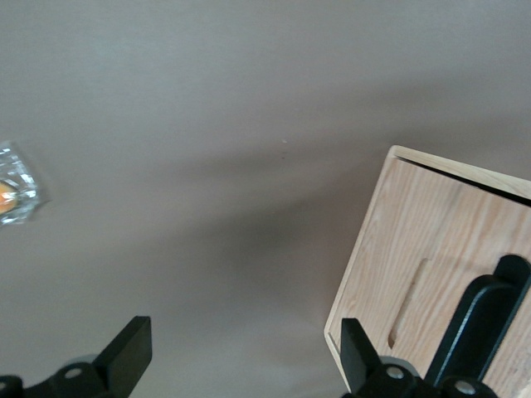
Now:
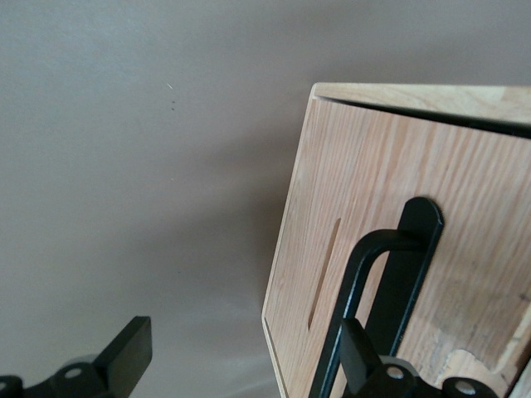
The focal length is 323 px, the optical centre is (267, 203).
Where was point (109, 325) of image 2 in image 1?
[199, 329]
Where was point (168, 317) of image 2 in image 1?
[247, 326]
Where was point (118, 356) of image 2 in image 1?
on the gripper
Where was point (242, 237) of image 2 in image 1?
[318, 263]
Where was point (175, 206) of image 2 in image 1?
[271, 234]
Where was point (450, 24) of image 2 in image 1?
[503, 105]
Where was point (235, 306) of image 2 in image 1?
[302, 321]
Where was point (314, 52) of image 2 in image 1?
[395, 121]
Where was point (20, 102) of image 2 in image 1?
[173, 146]
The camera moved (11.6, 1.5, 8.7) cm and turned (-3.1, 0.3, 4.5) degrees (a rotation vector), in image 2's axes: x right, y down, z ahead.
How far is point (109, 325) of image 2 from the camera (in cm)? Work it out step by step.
Same point in image 1: (199, 329)
Lens distortion: small
Corrected for the turn = (199, 329) rotated by (3.1, -0.3, -4.5) degrees = (208, 314)
Shift in x = 208 - 109 = 99 px
Pixels from centre = 208 - 267 = -59 px
Depth = (focal length * move right - pixels from centre * move ahead) / shift = (323 * 11.6 - (-59) * 8.7) / 99 = (3746.8 - (-513.3)) / 99 = 4260.1 / 99 = 43.0 cm
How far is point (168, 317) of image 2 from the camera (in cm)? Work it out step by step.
Same point in image 1: (247, 326)
Lens distortion: small
Corrected for the turn = (247, 326) rotated by (3.1, -0.3, -4.5) degrees = (255, 308)
Shift in x = 255 - 168 = 87 px
Pixels from centre = 255 - 267 = -12 px
Depth = (focal length * move right - pixels from centre * move ahead) / shift = (323 * 11.6 - (-12) * 8.7) / 87 = (3746.8 - (-104.4)) / 87 = 3851.2 / 87 = 44.3 cm
